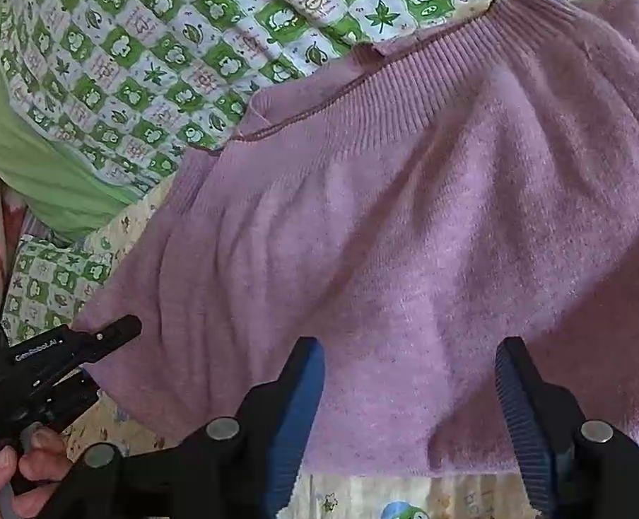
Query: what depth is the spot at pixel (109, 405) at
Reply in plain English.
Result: The photo places the spot at pixel (109, 405) at a depth of 50.6 cm.
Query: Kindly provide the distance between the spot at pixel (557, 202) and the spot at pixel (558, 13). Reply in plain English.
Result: The distance separating the spot at pixel (557, 202) and the spot at pixel (558, 13) is roughly 12.6 cm.
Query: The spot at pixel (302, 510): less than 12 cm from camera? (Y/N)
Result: N
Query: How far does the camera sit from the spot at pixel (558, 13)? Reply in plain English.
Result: The spot at pixel (558, 13) appears at a camera distance of 19.3 cm.
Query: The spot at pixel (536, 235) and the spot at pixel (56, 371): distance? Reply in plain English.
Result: Going straight from the spot at pixel (536, 235) to the spot at pixel (56, 371) covers 29.4 cm.
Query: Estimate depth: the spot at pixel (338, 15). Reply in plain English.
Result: In camera coordinates, the spot at pixel (338, 15) has a depth of 33.0 cm.
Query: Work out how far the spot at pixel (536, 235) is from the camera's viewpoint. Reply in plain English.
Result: The distance from the camera to the spot at pixel (536, 235) is 16.8 cm.
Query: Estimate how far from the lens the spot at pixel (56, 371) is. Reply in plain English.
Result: The distance from the camera to the spot at pixel (56, 371) comes out to 24.6 cm.
